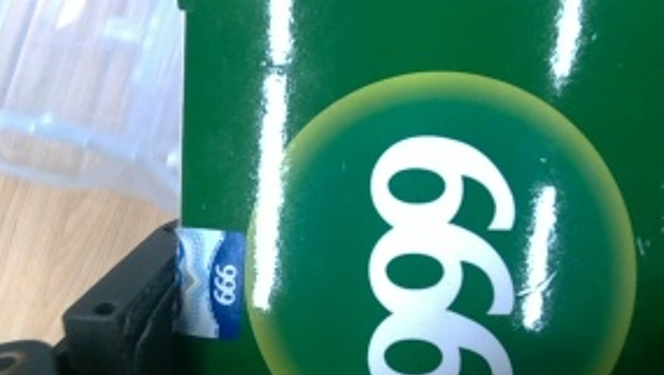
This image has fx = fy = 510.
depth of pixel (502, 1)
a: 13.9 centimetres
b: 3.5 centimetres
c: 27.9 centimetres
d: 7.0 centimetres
d: 7.0 centimetres
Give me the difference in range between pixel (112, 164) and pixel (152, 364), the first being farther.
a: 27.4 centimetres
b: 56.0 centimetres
a: 27.4 centimetres
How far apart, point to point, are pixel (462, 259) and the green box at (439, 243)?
0.4 centimetres
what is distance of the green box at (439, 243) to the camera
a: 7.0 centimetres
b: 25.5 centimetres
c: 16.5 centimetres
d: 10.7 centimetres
a: 7.0 centimetres
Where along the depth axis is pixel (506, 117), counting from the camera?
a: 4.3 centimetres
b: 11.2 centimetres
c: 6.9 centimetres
c: 6.9 centimetres
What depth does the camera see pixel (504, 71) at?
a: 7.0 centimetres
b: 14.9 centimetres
a: 7.0 centimetres
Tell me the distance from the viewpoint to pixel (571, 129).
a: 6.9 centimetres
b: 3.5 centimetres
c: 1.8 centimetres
a: 6.9 centimetres
